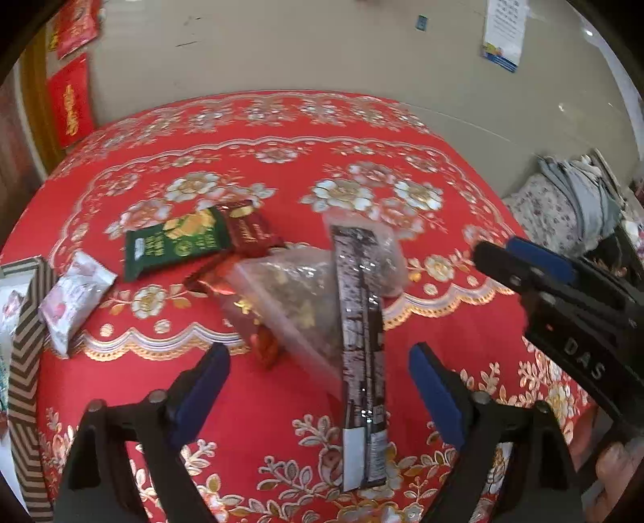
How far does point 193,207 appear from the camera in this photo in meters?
0.205

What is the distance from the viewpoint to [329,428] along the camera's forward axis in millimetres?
121

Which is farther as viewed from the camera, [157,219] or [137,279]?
[157,219]

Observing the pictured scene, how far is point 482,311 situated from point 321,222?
161 millimetres

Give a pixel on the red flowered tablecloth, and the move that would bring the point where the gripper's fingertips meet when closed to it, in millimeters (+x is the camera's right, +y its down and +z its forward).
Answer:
(443,322), offset (94, -1, 37)

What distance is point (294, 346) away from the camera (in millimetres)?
115

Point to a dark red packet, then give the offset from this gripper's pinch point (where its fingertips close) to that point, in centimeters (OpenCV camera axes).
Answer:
(250,233), offset (-4.6, -6.4, 3.2)

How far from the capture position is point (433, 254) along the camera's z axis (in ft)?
0.672

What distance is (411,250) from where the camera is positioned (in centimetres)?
20.4

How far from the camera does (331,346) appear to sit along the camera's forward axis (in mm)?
116

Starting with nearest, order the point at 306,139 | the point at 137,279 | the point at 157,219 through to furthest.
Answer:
1. the point at 137,279
2. the point at 157,219
3. the point at 306,139

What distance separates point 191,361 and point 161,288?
0.062 m

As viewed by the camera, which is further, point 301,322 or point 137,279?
point 137,279

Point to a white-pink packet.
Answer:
[77, 298]

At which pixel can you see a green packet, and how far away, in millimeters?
[173, 246], 165 millimeters

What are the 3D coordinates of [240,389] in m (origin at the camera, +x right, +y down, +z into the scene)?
(-0.045, 0.065, 0.128)

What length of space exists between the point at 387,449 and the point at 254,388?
87mm

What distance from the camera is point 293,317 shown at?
11.5 centimetres

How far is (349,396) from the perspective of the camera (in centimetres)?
10.4

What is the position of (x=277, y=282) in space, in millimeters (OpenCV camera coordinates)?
(-19, 3, 115)

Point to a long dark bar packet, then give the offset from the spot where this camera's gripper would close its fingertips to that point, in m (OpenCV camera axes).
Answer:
[360, 342], offset (0.020, -0.005, -0.021)

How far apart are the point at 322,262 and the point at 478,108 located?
87.0 cm
